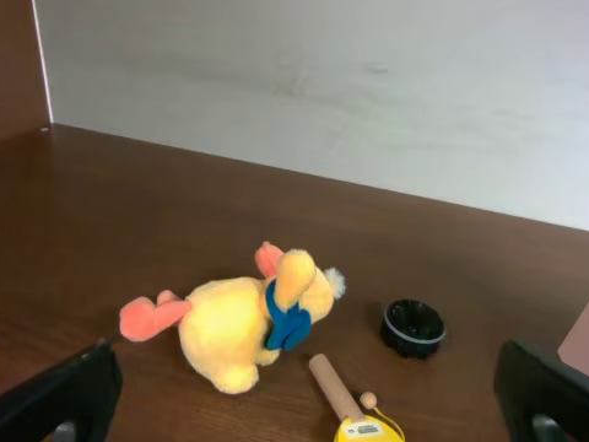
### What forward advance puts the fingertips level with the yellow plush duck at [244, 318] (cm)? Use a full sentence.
Along the gripper's pointing direction, the yellow plush duck at [244, 318] lies ahead of the fingertips by 13.9 centimetres.

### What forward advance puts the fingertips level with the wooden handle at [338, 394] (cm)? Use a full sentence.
Along the gripper's pointing direction, the wooden handle at [338, 394] lies ahead of the fingertips by 12.4 centimetres.

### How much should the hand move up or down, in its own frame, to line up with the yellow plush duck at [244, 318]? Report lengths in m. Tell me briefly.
It's 0.103 metres down in the gripper's frame.

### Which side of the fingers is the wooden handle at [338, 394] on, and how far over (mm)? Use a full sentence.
Laterally, the wooden handle at [338, 394] lies away from the gripper tips by 19 millimetres right.

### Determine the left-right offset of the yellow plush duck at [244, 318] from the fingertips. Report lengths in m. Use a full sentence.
The left/right gap between the gripper fingers and the yellow plush duck at [244, 318] measures 0.044 metres left.

